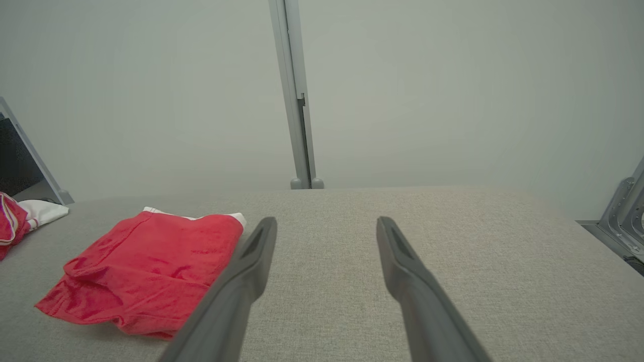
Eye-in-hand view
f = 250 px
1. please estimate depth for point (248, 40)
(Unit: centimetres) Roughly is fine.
around 64 centimetres
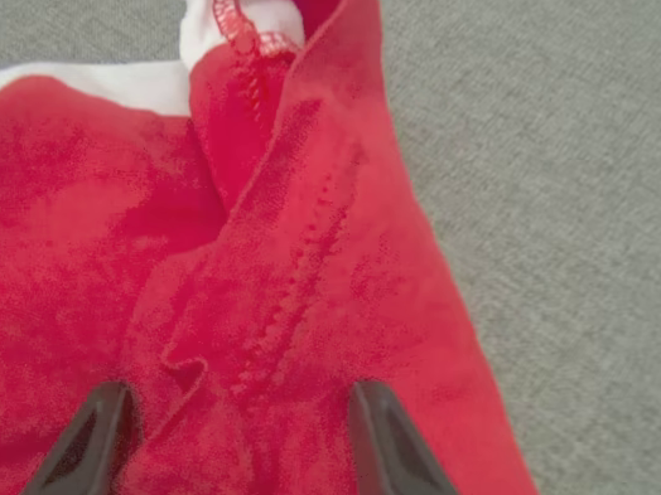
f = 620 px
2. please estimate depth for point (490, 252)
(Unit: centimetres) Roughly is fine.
around 13 centimetres
